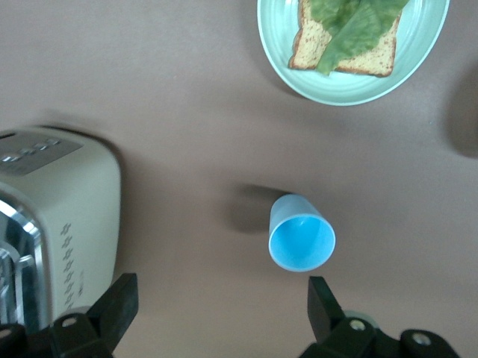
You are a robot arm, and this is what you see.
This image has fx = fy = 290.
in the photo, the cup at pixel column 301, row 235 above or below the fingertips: above
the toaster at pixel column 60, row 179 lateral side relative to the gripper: left
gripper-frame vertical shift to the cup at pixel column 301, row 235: down 32 millimetres
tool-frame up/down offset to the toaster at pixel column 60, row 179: up 56 millimetres
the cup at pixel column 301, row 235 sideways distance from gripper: right 93 millimetres
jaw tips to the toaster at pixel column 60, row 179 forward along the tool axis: 101 millimetres
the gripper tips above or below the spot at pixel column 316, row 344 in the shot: above
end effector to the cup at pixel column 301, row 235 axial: 234 millimetres
